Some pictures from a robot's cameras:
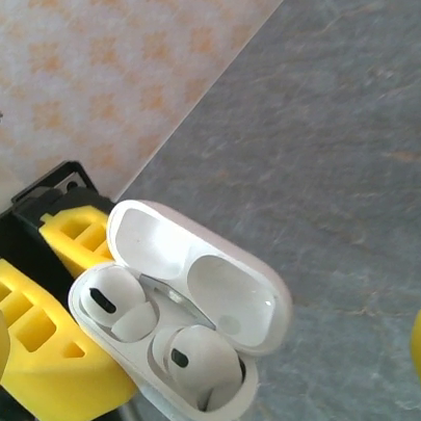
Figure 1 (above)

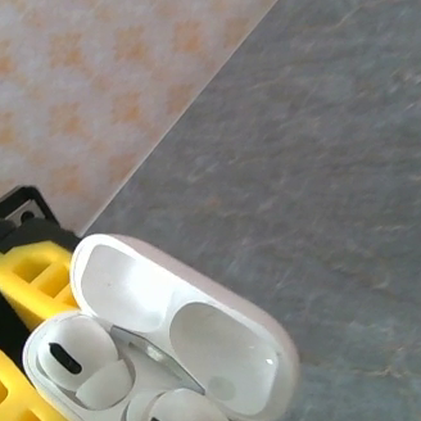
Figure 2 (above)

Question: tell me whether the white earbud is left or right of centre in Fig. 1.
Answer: left

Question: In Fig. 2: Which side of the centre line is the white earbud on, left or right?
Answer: left

